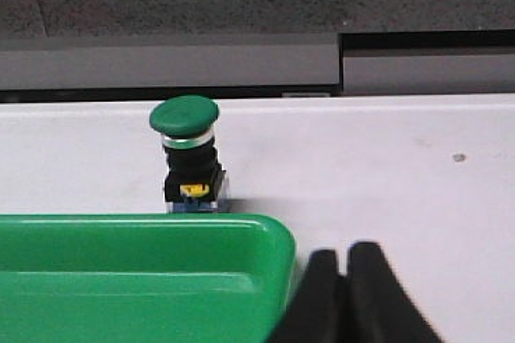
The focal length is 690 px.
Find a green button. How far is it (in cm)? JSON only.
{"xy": [183, 116], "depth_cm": 37.6}
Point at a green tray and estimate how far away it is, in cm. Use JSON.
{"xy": [62, 336], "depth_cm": 34.0}
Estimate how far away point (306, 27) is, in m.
0.516
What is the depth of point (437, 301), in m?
0.351
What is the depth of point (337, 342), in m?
0.084
